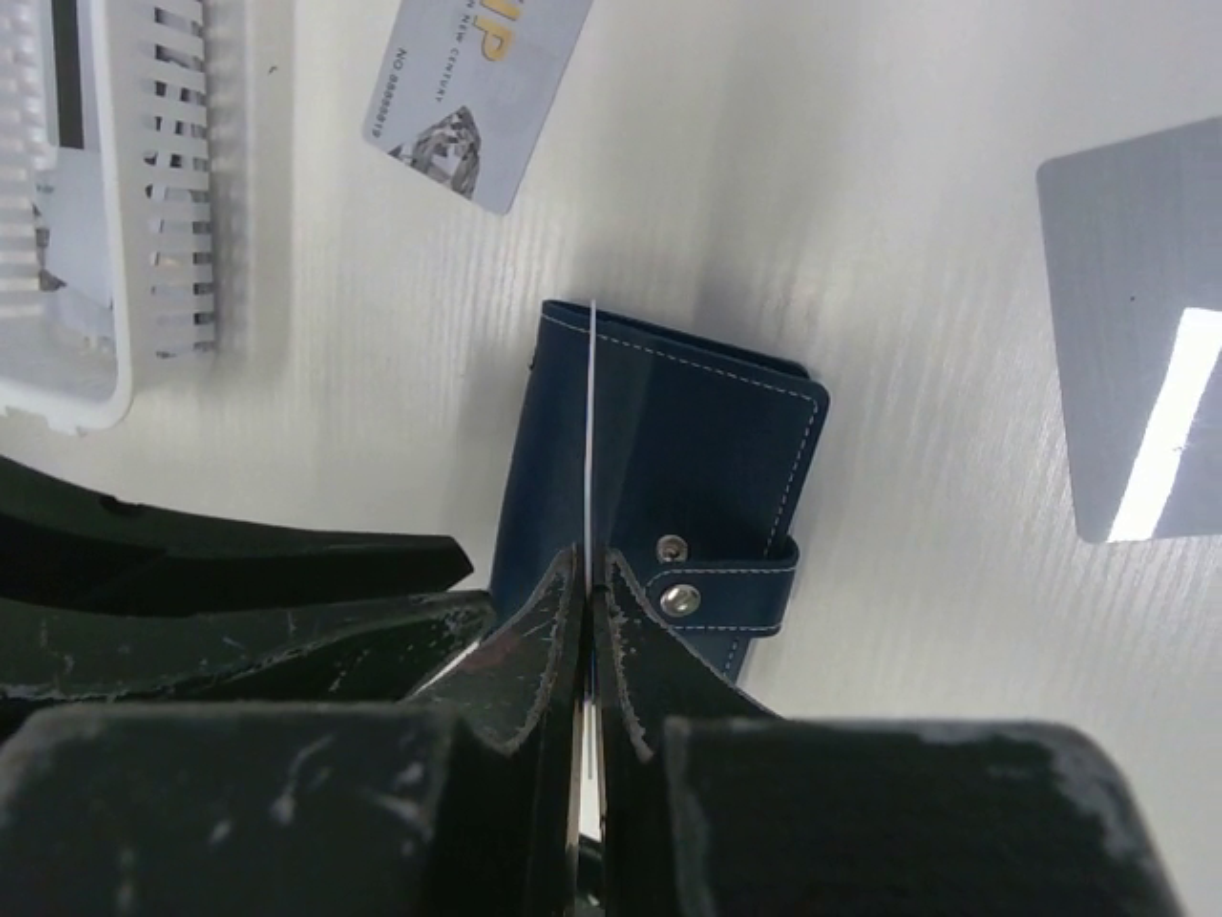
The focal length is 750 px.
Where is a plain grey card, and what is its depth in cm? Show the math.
Location: (1146, 344)
Endpoints: (1129, 140), (1129, 541)
Apparent span = 541 - 140 = 401 px
Physical span ≈ 8.6 cm
Distance = focal length × physical span / apparent span = 750 × 8.6 / 401 = 16.1 cm
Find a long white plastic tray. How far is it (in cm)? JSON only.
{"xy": [182, 172], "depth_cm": 22.9}
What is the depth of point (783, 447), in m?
0.177
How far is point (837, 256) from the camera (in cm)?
17.7
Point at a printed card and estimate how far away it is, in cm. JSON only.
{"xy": [478, 77], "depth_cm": 20.0}
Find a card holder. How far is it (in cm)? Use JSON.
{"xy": [707, 459], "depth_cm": 18.4}
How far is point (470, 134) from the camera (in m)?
0.205
